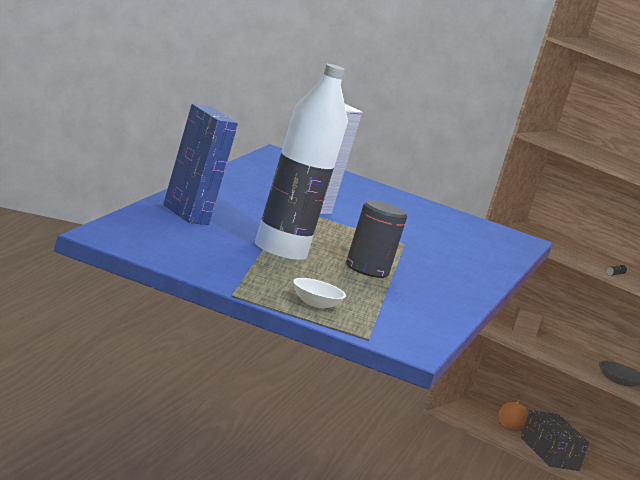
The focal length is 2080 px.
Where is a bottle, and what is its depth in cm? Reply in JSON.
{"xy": [304, 169], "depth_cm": 328.1}
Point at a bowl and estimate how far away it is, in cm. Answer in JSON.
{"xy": [318, 293], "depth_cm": 313.8}
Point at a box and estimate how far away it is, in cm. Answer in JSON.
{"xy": [200, 164], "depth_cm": 334.5}
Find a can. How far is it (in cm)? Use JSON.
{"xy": [376, 239], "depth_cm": 333.9}
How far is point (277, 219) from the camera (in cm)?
330.7
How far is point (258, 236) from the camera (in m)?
3.338
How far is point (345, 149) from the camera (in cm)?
366.3
